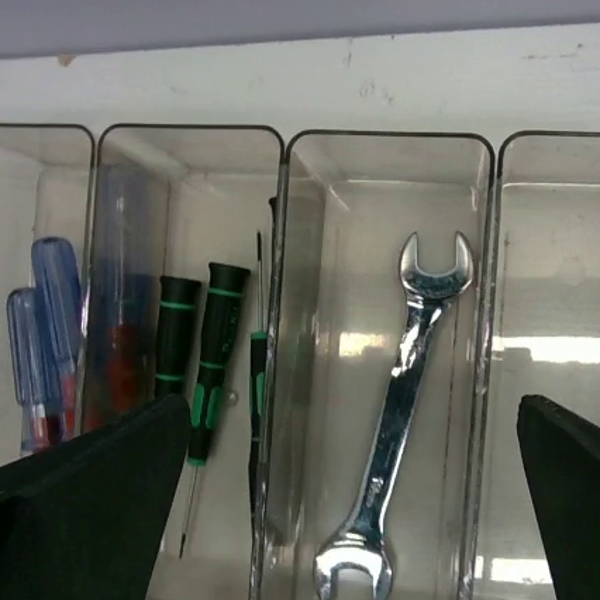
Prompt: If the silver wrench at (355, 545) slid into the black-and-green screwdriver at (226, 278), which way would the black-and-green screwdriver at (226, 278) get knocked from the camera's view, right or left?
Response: left

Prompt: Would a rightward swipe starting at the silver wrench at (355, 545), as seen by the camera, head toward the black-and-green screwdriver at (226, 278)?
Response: no

